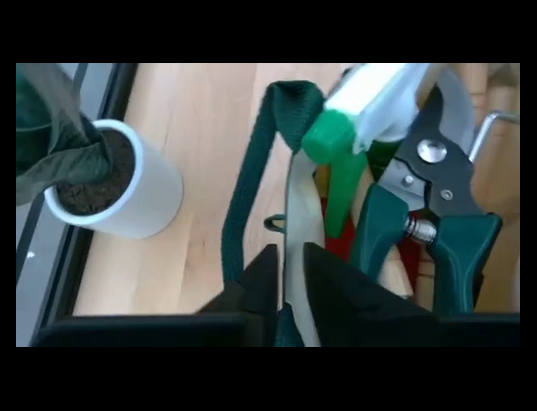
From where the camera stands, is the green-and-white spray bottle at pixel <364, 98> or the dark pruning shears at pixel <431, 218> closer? The green-and-white spray bottle
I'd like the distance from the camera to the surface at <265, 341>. 2.4 inches
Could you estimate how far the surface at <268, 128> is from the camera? 4.9 inches
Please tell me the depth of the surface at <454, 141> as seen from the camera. 5.0 inches
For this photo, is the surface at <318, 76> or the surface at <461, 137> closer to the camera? The surface at <461, 137>
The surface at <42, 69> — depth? 4.9 inches
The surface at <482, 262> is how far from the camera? 4.3 inches
